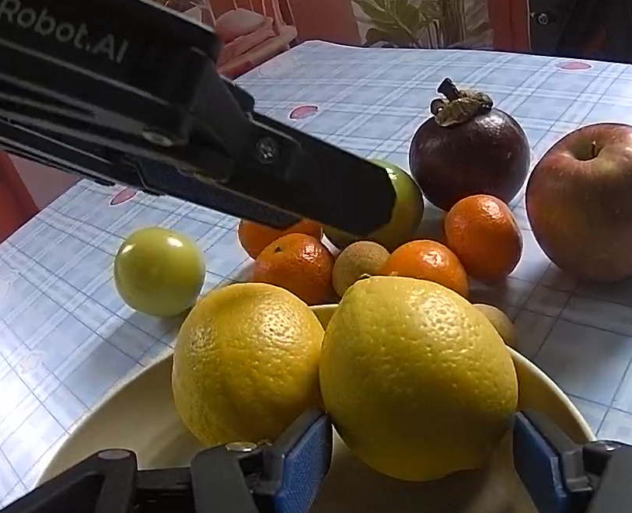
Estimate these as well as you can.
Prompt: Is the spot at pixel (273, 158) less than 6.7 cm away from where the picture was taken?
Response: No

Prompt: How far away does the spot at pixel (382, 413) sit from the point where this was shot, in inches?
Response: 5.2

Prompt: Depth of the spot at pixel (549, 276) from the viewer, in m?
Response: 0.240

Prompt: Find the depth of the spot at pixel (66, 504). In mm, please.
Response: 79

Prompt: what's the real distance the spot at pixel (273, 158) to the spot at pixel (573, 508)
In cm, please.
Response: 9.2

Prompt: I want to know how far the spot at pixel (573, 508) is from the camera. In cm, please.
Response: 8.5

